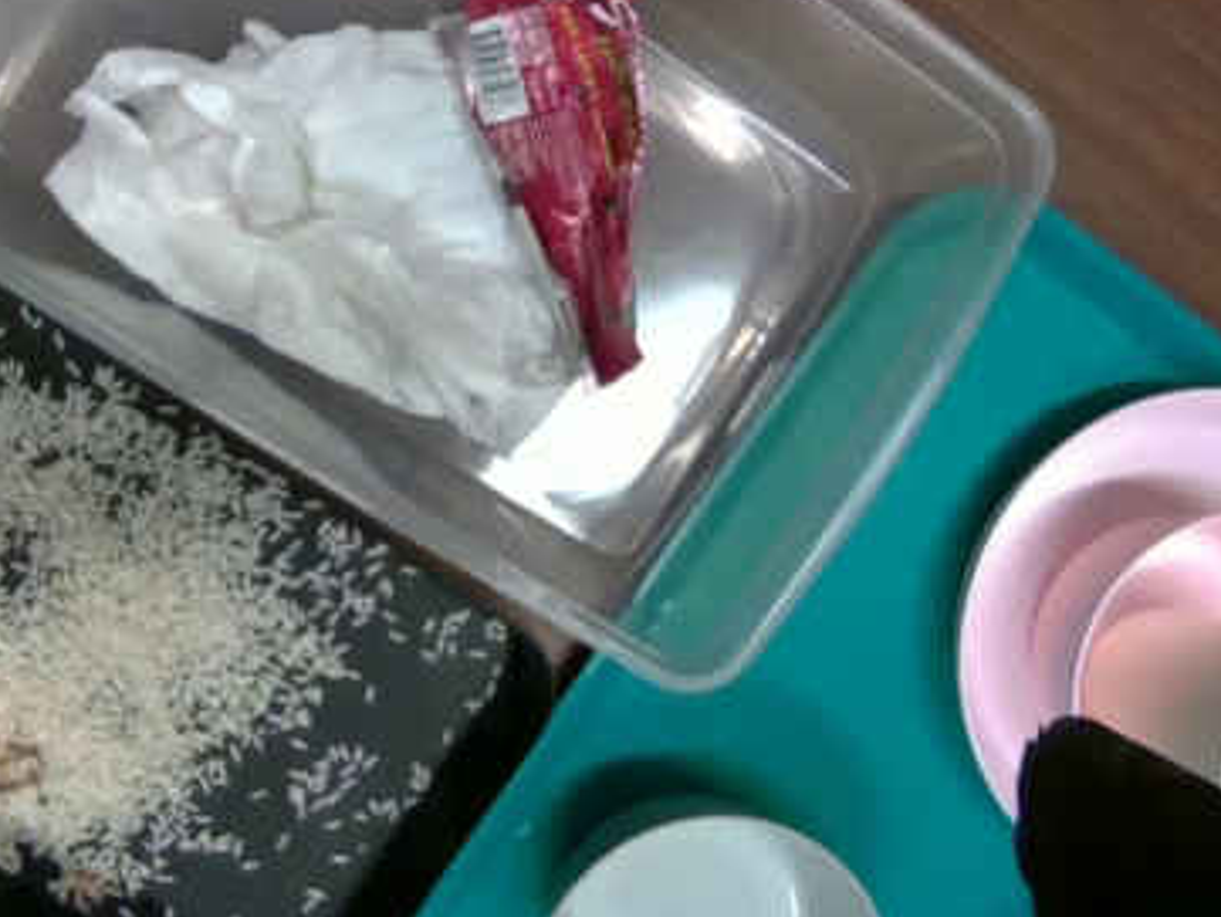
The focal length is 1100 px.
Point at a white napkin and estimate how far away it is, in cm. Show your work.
Position in the image: (289, 194)
Opposite edges: (96, 69), (545, 283)
Span in pixels = √((545 - 96)² + (283 - 69)²) = 497 px
Physical span ≈ 15.0 cm
Depth = focal length × physical span / span in pixels = 1100 × 15.0 / 497 = 33.2 cm
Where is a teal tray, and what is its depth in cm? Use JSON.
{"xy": [823, 742], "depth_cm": 40.2}
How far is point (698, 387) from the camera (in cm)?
39.0
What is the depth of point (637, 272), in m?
0.386
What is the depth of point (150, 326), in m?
0.337
